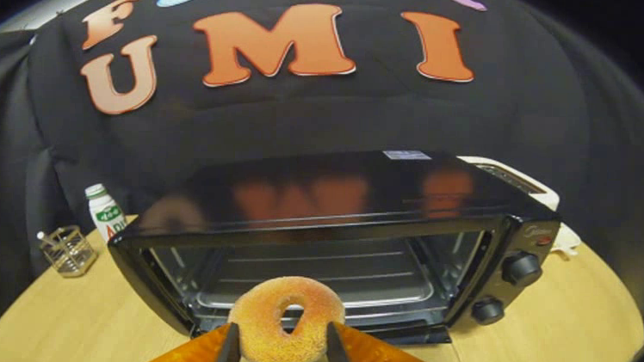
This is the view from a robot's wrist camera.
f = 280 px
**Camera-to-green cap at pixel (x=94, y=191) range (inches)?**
16.2

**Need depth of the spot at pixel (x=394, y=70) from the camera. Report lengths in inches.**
27.7

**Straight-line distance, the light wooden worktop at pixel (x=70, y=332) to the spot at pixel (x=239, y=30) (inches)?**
34.8

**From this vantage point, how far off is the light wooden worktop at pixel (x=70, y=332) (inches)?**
9.2

